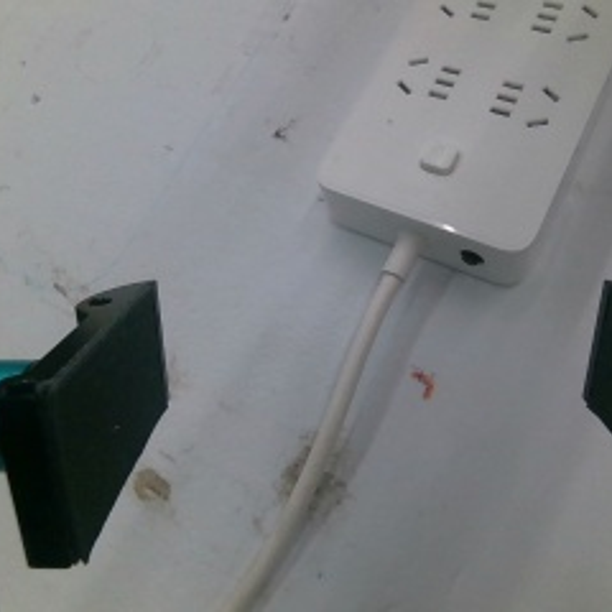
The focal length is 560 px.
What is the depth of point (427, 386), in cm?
20.5
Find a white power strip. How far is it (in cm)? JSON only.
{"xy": [467, 126], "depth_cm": 20.7}
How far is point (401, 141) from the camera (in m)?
0.21
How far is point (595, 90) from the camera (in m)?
0.20
